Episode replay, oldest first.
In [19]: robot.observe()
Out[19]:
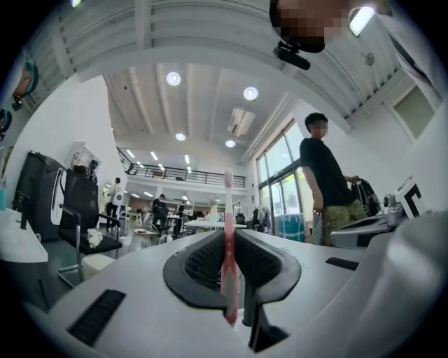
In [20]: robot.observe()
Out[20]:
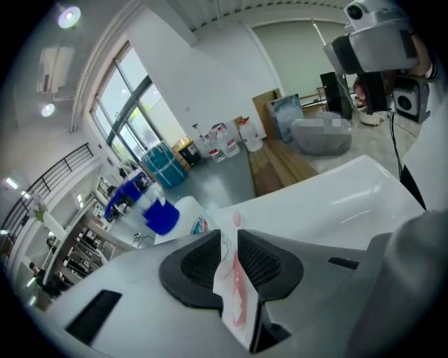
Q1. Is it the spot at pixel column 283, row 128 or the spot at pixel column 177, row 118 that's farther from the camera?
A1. spot at pixel column 177, row 118

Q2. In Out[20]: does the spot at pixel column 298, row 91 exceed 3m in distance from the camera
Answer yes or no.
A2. No.

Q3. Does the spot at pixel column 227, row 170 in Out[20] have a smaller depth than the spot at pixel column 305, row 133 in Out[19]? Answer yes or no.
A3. Yes.

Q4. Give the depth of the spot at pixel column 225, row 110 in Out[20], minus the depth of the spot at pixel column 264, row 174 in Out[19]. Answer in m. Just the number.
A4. -3.38

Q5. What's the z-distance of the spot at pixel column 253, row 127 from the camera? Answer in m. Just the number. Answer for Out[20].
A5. 1.60

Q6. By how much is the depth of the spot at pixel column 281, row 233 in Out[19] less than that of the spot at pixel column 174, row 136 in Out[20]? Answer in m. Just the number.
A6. 0.61

